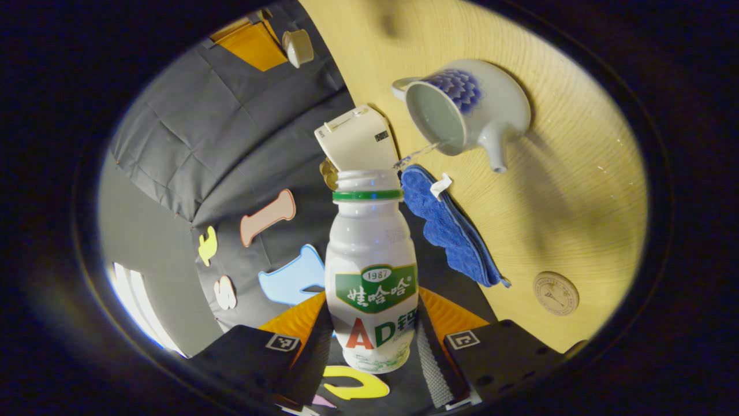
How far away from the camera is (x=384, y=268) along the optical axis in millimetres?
86

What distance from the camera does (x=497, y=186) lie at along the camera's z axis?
0.178 meters

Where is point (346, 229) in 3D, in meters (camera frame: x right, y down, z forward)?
(-0.012, 0.011, 0.093)

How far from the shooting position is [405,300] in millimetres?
93

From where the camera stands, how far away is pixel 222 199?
775 millimetres

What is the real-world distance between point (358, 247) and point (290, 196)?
2.151ft

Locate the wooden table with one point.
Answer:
[577,190]

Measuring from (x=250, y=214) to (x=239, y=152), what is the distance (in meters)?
0.319

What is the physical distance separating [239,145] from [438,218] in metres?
0.792

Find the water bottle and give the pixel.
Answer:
(372, 277)

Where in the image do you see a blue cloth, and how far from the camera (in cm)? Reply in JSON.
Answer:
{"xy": [447, 228], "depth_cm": 33.6}

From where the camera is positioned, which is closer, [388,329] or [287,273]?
[388,329]

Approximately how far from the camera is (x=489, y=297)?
1.283 ft

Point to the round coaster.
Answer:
(555,293)

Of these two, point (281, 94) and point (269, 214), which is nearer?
point (281, 94)

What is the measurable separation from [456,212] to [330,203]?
0.417 metres

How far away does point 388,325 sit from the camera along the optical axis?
9.1 centimetres

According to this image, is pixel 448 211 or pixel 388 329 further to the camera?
pixel 448 211

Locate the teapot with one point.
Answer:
(467,112)

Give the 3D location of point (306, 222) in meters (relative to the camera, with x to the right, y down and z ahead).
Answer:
(-0.223, 0.045, 0.613)

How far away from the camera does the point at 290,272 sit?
0.576m

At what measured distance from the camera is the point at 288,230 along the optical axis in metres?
0.625
